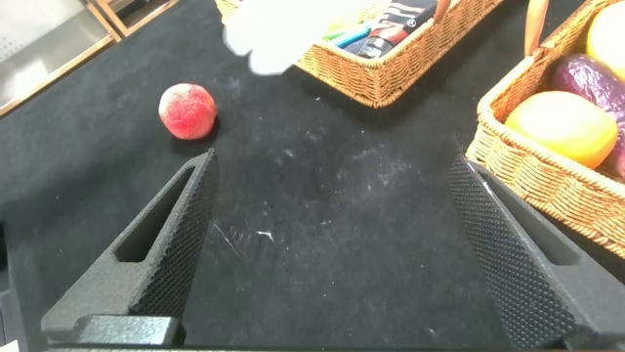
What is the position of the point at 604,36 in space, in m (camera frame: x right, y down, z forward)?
(0.276, -0.134, 0.296)

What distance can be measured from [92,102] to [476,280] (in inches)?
25.37

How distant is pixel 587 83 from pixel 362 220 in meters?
0.232

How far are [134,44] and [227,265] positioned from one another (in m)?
0.549

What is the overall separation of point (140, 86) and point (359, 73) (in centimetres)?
40.0

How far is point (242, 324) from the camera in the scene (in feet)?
0.945

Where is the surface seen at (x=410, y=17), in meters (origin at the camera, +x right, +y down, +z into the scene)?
(0.113, -0.183, 0.358)

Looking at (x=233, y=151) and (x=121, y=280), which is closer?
(x=121, y=280)

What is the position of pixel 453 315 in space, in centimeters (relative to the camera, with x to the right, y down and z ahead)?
(11.3, 10.8, 25.0)

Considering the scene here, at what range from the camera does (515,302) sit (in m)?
0.080

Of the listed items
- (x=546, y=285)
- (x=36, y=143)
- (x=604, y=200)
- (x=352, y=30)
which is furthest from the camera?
(x=36, y=143)

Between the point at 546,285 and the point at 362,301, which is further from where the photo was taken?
the point at 362,301

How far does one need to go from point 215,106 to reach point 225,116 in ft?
0.074

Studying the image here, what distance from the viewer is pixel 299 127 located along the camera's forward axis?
15.73 inches

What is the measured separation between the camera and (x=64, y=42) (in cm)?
224.2

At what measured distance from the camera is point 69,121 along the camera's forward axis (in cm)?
54.7

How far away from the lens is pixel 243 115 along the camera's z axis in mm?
437

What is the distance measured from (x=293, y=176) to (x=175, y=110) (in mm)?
169

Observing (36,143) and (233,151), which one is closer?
(233,151)

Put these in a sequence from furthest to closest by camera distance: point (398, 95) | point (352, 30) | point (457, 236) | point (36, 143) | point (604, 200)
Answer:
point (36, 143)
point (352, 30)
point (398, 95)
point (457, 236)
point (604, 200)

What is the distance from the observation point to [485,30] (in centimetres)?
40.8

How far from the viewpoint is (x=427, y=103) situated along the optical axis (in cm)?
36.9

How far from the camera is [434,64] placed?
39.9cm
